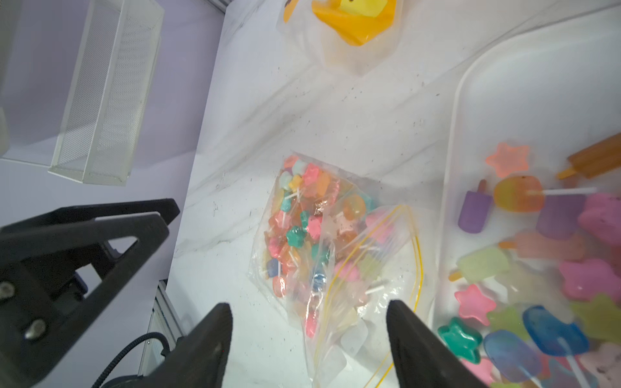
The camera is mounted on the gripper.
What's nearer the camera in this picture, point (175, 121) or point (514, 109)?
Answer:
Point (514, 109).
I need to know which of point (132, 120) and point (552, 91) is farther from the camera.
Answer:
Point (132, 120).
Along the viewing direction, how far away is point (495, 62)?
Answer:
156mm.
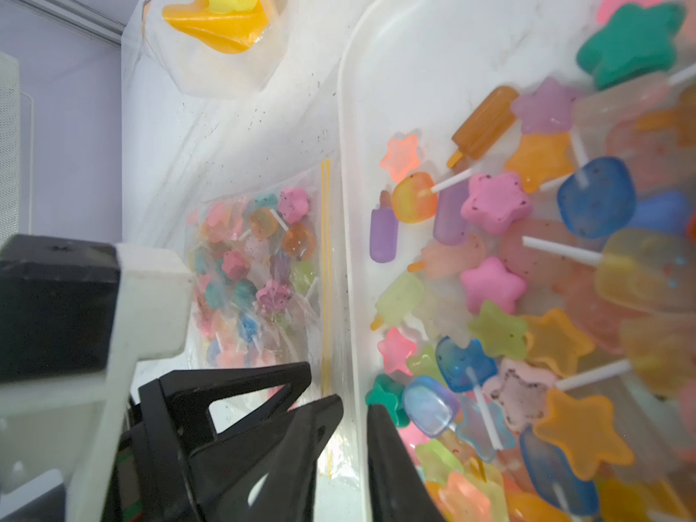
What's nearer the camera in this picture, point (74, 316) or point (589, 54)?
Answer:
Point (74, 316).
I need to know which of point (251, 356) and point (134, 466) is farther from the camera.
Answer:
Point (251, 356).
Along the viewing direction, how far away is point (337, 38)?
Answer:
182mm.
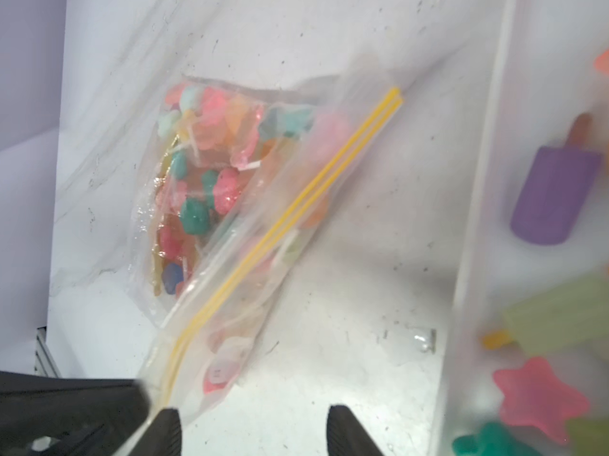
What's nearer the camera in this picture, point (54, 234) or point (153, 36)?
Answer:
Point (153, 36).
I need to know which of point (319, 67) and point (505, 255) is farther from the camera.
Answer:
Point (319, 67).
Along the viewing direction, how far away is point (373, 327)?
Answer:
145mm.
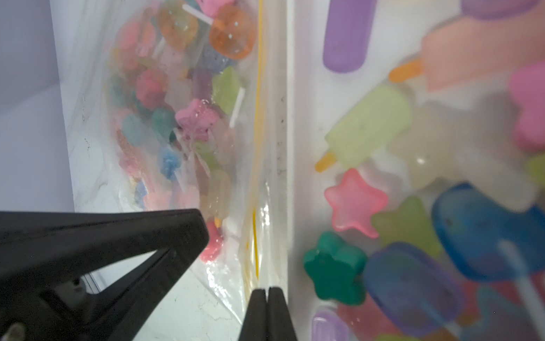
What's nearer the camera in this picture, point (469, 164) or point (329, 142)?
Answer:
Point (469, 164).
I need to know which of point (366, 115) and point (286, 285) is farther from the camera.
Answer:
Point (286, 285).
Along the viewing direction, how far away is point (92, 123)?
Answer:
317mm.
